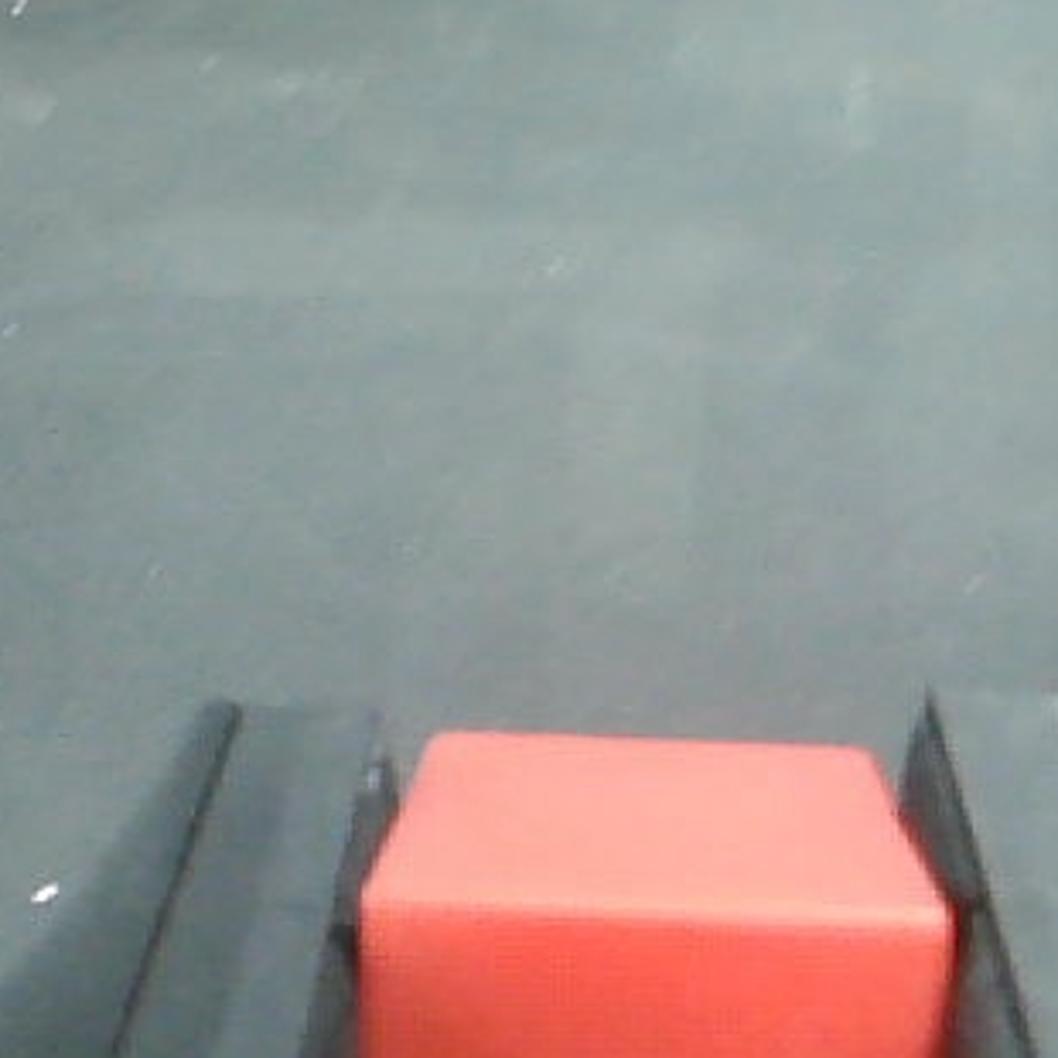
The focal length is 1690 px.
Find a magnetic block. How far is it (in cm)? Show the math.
Pixel: (656, 960)
Edge pixels: (363, 979), (950, 979)
Size in pixels = 950 - 363 = 587 px
Actual size ≈ 3.1 cm
Distance from the camera = focal length * actual size / size in pixels = 1690 * 3.1 / 587 = 8.9 cm
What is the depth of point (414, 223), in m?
0.725
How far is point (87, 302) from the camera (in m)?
0.673
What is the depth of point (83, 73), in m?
0.855
